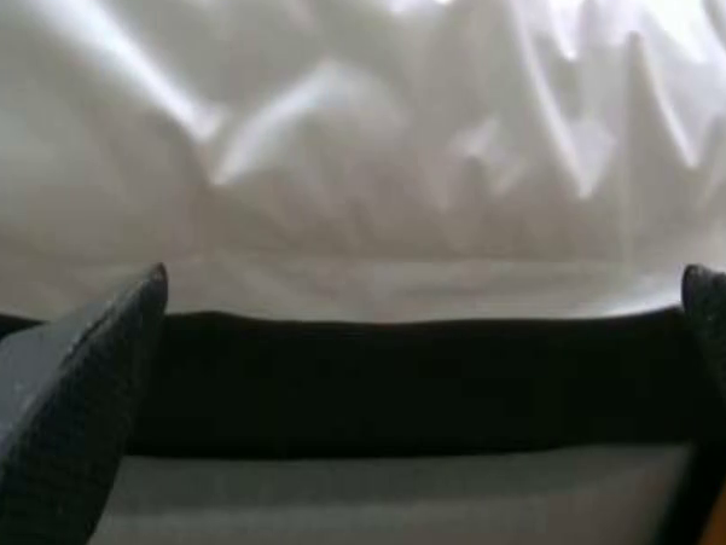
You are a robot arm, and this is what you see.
From where the picture was taken, the spot at pixel (507, 487) is about 44.7 cm away.
From where the picture was taken, the spot at pixel (436, 94) is about 25.3 cm away.
From where the picture was taken, the spot at pixel (265, 133) is about 23.4 cm away.
From where the picture was taken, the spot at pixel (116, 436) is about 10.1 cm away.
From where the picture was taken, the spot at pixel (70, 354) is about 8.9 cm away.
From where the picture was taken, the spot at pixel (389, 207) is about 26.3 cm away.
The estimated depth of the spot at pixel (121, 317) from the camera is 10.1 cm.
Straight-line distance, the spot at pixel (121, 317) to the spot at pixel (70, 354): 1.3 cm.
